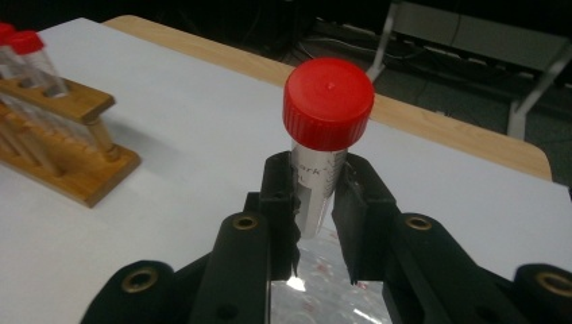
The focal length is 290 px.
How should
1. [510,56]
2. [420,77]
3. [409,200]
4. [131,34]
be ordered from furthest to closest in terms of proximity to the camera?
1. [420,77]
2. [510,56]
3. [131,34]
4. [409,200]

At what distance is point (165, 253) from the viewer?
0.814 feet

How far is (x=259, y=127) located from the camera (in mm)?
366

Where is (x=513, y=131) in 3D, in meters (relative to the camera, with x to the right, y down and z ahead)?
(1.052, -0.138, 1.343)

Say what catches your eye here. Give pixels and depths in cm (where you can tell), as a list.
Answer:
- clear plastic rack (324,290)
- wooden rack (64,158): 29.3 cm
- red-capped tube (325,128): 5.4 cm

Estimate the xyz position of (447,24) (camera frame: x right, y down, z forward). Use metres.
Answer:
(0.796, -0.671, 1.432)

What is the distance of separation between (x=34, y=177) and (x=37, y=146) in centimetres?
4.9

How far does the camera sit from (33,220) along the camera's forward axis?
0.261m

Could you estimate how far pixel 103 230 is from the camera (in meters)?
0.259

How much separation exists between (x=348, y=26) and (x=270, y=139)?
2007 mm

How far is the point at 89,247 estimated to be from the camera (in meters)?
0.247

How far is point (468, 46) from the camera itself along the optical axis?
4.723ft

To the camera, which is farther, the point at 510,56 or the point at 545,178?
the point at 510,56

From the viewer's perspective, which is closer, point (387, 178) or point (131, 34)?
point (387, 178)

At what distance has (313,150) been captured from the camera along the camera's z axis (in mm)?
67

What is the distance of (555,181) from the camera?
3.877 feet

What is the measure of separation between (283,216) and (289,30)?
1.747 metres

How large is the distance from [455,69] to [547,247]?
1.811m
